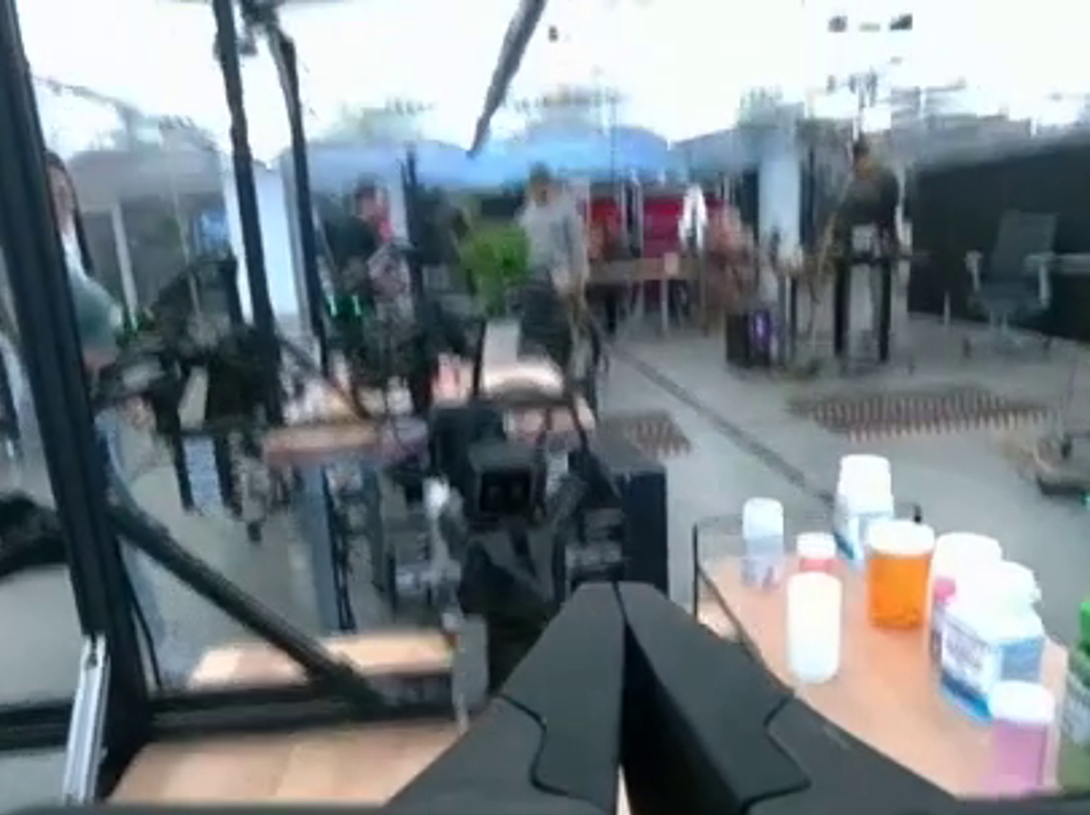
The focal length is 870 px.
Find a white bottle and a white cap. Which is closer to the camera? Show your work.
White bottle: pixel (811, 587), depth: about 54.9 cm
White cap: pixel (1021, 700), depth: about 39.9 cm
Compare the depths: 39.9 < 54.9
Answer: white cap
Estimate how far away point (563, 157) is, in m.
5.254
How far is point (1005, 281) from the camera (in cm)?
486.2
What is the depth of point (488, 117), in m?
5.031
